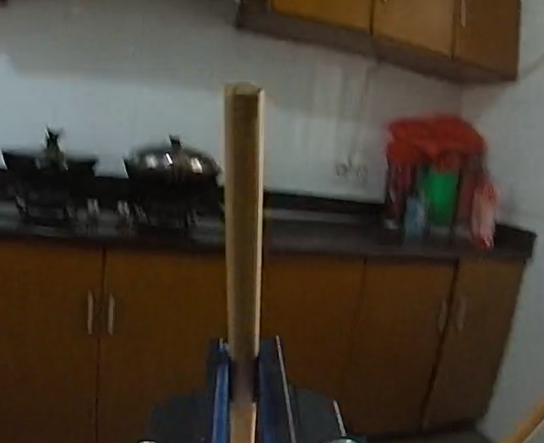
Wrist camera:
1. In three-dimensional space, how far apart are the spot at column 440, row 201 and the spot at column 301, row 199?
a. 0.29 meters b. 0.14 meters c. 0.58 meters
c
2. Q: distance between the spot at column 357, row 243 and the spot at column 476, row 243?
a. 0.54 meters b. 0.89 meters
a
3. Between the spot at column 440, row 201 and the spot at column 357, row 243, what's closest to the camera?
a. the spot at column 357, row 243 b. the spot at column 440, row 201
a
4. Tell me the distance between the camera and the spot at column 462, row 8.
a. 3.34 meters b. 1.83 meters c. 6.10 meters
b
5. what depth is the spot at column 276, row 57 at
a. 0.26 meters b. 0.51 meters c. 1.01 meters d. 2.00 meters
d
